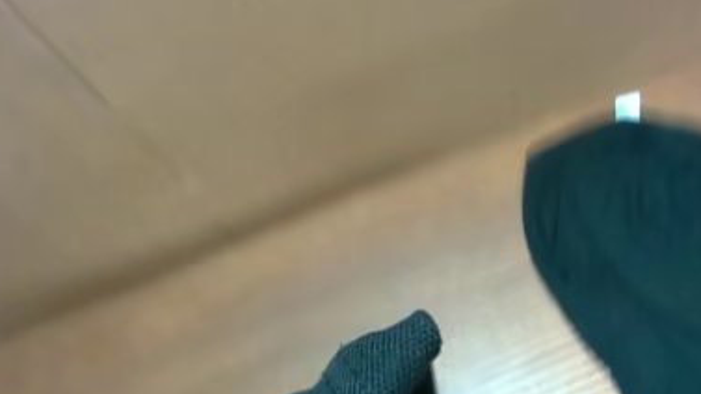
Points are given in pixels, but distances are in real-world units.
The estimated distance from the spot at pixel (400, 151) to the spot at pixel (54, 302) is 45.9 cm.
Measured from the camera, the spot at pixel (400, 151) is 68.9 cm away.
The actual distance between the spot at pixel (623, 30) and the spot at pixel (538, 26) is close to 10.5 cm.
Of the spot at pixel (54, 302) and the spot at pixel (538, 26), the more distant from the viewpoint is the spot at pixel (54, 302).
